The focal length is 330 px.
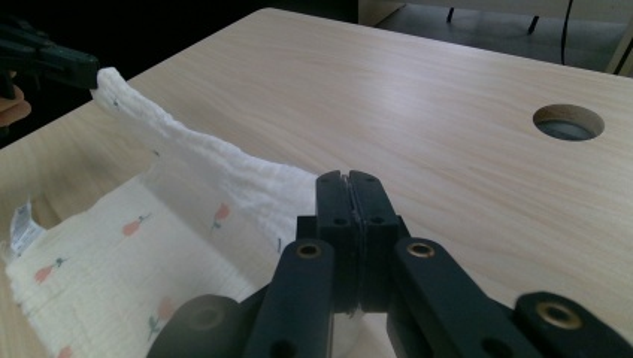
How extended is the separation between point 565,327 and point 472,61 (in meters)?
0.37

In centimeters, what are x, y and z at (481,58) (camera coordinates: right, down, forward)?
(18.6, -13.5, 36.0)

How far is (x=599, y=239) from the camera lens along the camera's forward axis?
0.20m

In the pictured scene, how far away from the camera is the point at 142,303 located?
23.7cm

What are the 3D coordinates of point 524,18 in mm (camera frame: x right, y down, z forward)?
(1072, -825, 1643)

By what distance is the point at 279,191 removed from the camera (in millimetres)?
171

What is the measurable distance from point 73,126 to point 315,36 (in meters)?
0.37

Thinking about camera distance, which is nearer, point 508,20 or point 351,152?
point 351,152

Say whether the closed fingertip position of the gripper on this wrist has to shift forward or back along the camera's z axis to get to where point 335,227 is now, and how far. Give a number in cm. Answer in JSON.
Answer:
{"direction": "back", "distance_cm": 3.4}

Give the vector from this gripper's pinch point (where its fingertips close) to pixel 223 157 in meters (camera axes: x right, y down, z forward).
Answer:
(-0.062, -0.021, 0.073)

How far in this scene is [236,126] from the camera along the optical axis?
1.209 ft

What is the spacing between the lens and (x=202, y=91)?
0.44m

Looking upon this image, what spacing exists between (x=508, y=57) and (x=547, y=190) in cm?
19.0

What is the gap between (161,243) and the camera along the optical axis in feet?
0.90

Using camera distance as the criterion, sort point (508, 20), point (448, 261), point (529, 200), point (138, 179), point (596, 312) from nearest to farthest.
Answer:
1. point (448, 261)
2. point (596, 312)
3. point (529, 200)
4. point (138, 179)
5. point (508, 20)

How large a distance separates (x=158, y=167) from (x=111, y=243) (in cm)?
9.3

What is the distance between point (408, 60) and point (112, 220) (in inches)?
14.31

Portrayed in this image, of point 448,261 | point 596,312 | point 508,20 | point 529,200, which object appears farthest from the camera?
point 508,20

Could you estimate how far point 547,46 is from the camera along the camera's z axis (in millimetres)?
1441

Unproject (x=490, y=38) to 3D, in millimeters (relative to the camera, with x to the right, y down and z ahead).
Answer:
(869, -704, 1594)

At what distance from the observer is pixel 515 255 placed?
20.4 cm

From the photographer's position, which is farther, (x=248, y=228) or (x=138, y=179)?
(x=138, y=179)

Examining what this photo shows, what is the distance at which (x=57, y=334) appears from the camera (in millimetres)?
234

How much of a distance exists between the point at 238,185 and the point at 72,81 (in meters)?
0.21

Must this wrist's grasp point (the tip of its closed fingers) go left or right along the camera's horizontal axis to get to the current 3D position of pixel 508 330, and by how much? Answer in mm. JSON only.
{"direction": "right", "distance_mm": 20}

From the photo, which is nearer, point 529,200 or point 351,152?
point 529,200

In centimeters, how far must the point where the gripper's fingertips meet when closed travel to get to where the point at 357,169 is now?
17.5
